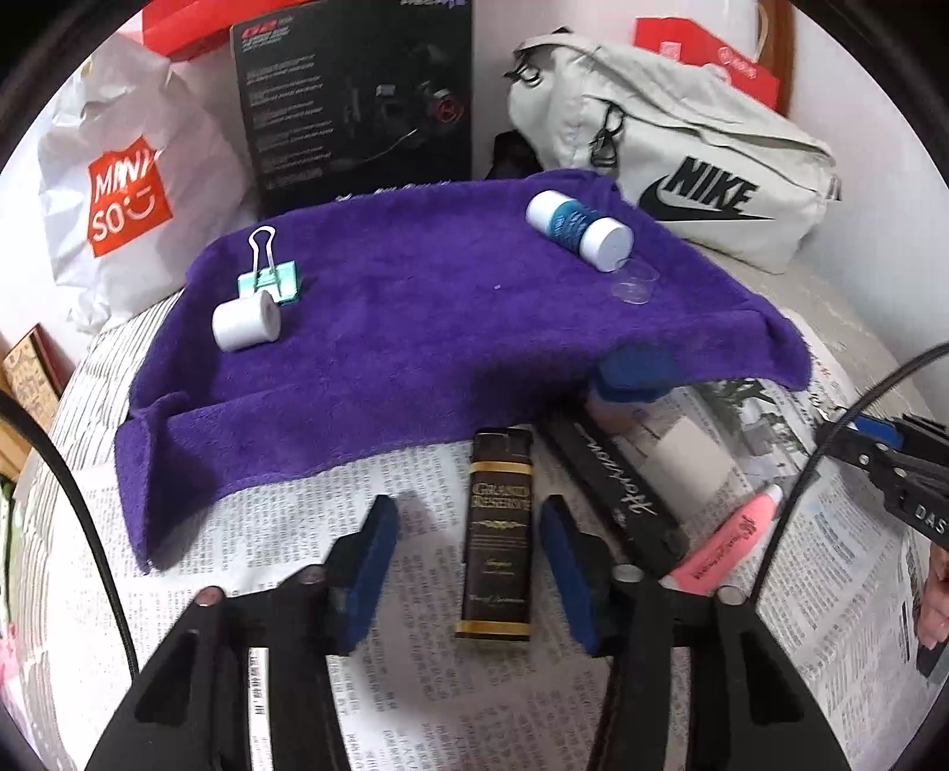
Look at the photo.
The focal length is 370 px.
Q1. What distance is there between the long black box at x=610, y=491 and the pink tube at x=729, y=534?
A1. 5.2 cm

Q2. Teleop here, how wide is the dark brown lighter so I can set the jaws?
A2. 2.2 cm

Q3. Work out which of the long black box and the green binder clip is closer to the camera.
A3. the long black box

